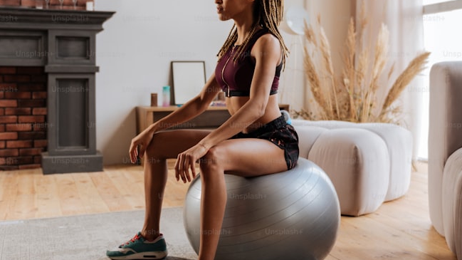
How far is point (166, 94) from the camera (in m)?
4.88
